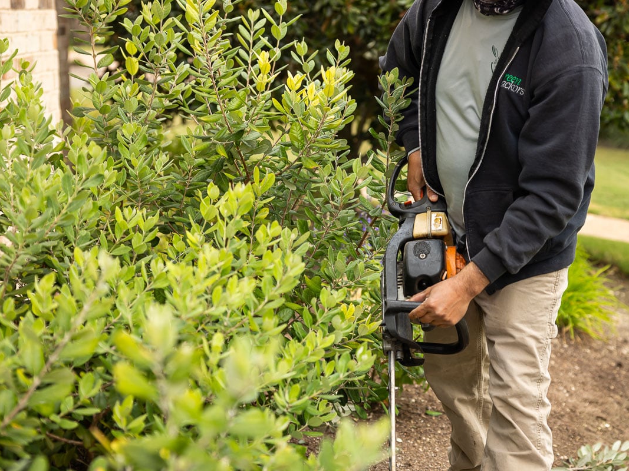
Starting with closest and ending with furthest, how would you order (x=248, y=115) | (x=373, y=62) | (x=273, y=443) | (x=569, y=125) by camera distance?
(x=273, y=443) → (x=569, y=125) → (x=248, y=115) → (x=373, y=62)

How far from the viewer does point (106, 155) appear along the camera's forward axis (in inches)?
101

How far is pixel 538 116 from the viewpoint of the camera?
2.14 metres

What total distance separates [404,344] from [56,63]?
3.49 m

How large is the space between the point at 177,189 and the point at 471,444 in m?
1.58

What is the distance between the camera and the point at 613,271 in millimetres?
6499

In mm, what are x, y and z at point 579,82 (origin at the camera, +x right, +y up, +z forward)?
(804, 465, 2070)

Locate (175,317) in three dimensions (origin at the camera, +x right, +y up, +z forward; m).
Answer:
(-0.31, -0.18, 1.51)

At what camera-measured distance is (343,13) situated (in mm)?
4879

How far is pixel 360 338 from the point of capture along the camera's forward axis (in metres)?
2.19

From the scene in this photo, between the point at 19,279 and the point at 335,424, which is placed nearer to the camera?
the point at 19,279

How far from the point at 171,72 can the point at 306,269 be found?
0.94m

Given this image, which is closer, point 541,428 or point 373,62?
point 541,428

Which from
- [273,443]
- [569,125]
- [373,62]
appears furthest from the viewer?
[373,62]

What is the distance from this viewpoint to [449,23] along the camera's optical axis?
8.27 ft

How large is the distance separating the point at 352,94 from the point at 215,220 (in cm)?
346

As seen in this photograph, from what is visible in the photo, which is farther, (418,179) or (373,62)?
(373,62)

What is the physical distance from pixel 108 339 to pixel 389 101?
146cm

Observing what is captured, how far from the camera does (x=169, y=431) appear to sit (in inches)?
43.7

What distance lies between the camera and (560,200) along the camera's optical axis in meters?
2.12

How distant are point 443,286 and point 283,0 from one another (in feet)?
3.92

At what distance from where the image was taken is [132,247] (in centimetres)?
205

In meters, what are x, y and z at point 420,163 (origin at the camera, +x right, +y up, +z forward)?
(0.41, 0.28, 2.67)
